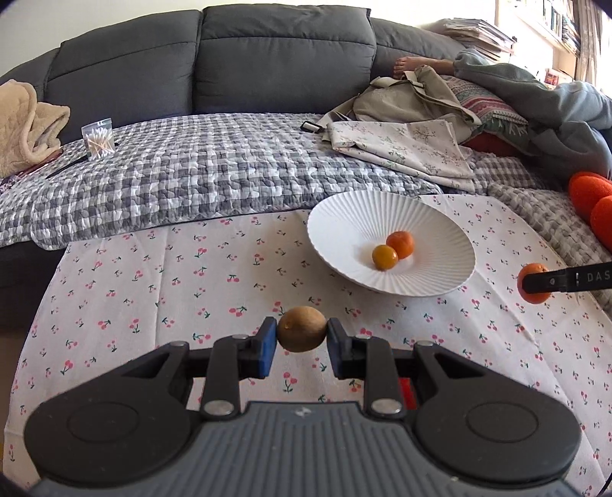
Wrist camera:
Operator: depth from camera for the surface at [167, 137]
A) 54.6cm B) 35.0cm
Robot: A)
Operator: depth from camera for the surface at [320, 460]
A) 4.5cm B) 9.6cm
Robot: A)
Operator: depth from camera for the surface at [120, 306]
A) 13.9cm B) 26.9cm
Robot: B)
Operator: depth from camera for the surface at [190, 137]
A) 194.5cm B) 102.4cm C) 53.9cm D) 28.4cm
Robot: C)
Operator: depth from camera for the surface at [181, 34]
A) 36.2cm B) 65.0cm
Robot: B)
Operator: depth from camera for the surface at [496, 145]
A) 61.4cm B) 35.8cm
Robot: A)
